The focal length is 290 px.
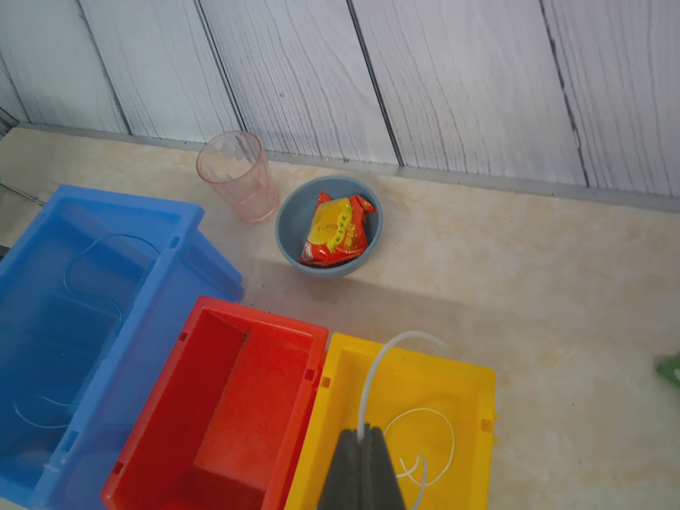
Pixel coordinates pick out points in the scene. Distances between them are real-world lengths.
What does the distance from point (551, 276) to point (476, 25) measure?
9.12 inches

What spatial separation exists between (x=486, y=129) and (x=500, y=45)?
76 millimetres

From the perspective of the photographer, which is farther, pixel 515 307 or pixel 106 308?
pixel 106 308

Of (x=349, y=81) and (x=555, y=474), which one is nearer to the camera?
(x=555, y=474)

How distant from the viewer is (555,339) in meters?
0.256

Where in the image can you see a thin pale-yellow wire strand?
(370,375)

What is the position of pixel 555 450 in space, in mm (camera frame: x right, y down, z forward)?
(181, 153, 218)

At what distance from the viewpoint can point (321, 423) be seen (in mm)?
192

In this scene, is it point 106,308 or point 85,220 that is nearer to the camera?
point 85,220

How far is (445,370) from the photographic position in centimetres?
19.5

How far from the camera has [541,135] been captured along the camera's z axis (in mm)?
292

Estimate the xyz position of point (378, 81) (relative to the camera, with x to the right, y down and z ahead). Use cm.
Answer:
(4.2, -17.0, 30.9)

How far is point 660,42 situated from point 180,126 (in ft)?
1.758

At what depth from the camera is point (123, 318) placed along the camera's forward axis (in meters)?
0.344

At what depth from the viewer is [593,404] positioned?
0.227m

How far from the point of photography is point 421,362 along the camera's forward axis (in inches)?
7.89

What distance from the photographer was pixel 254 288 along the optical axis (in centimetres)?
33.6

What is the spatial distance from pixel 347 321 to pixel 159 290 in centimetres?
16.7
